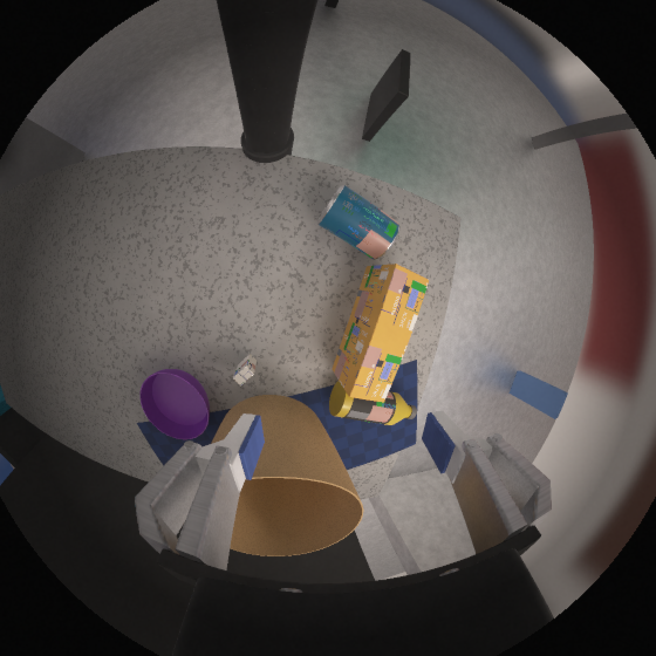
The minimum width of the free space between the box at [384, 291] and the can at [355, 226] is 1 cm.
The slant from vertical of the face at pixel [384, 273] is 0 deg.
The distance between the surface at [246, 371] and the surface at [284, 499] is 29 cm.
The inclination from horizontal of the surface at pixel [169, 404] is 0 deg.
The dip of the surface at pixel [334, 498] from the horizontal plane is 87 deg.
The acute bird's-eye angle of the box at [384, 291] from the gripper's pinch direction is 72 deg.
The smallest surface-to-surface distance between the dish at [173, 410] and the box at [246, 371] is 7 cm.
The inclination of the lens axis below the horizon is 72 deg.
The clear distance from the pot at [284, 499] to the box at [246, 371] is 4 cm.
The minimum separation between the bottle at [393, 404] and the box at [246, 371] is 15 cm.
